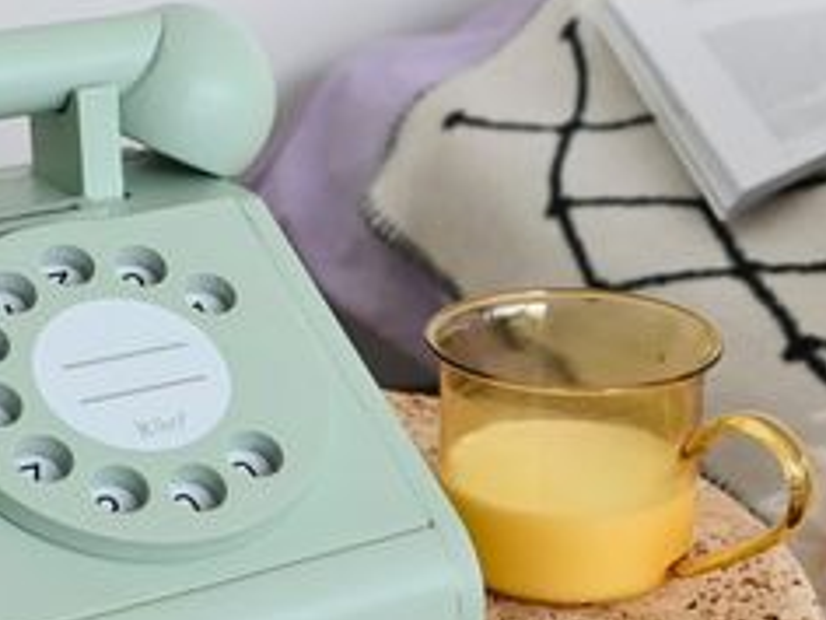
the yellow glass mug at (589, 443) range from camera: 102.0 cm
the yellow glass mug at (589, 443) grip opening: 10.7 cm
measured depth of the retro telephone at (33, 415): 95.6 cm
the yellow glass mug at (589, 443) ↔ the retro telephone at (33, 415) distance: 16.2 cm
